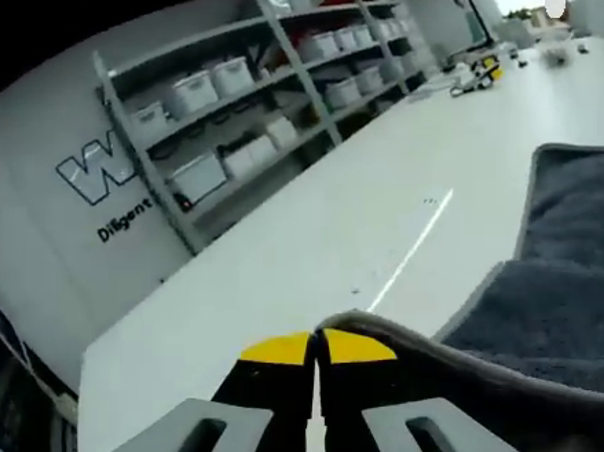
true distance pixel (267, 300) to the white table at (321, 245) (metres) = 0.13
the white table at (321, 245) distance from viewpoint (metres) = 0.50
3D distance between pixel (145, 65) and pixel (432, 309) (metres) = 2.31
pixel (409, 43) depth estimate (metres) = 3.93
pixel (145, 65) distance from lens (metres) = 1.70
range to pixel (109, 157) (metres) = 2.05
